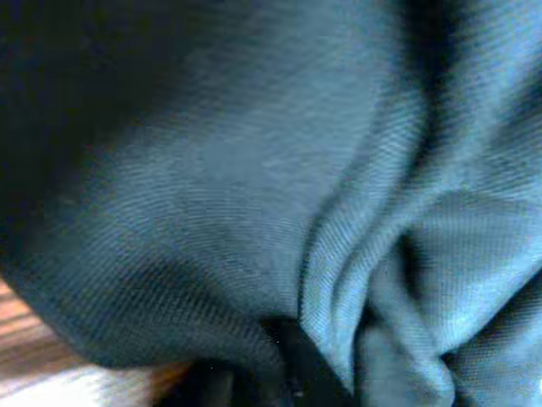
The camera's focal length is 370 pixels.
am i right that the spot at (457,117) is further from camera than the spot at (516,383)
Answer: No
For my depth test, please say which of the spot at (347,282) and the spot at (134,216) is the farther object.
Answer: Given the spot at (347,282) and the spot at (134,216), the farther one from the lens is the spot at (347,282).
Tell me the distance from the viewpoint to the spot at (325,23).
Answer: The z-distance from the camera to the spot at (325,23) is 0.067 meters.
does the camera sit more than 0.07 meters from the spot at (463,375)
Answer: Yes
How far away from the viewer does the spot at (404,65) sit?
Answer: As far as I can tell, the spot at (404,65) is 0.080 meters from the camera.
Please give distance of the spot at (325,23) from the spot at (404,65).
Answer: The spot at (325,23) and the spot at (404,65) are 0.023 meters apart.
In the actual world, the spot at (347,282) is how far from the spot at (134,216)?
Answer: Between the spot at (347,282) and the spot at (134,216), the distance is 0.061 meters.
